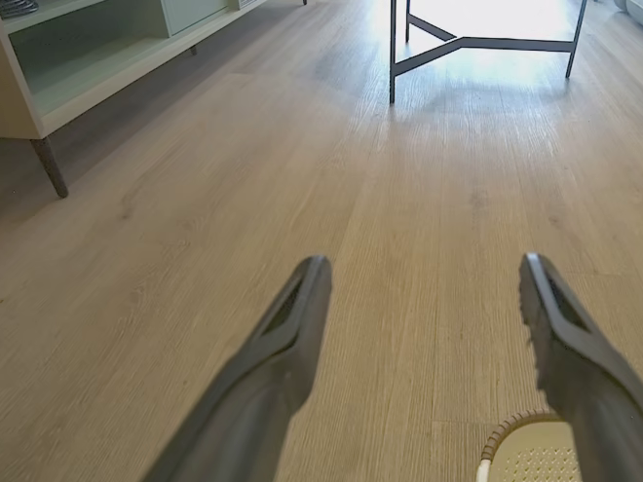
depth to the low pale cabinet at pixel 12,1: 0.975 m
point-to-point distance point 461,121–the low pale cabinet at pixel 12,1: 1.018 m
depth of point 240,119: 1.408 m
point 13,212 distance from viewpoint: 1.121 m
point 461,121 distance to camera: 1.311 m
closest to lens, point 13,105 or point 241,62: point 13,105
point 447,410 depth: 0.625 m
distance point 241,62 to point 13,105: 0.951 m
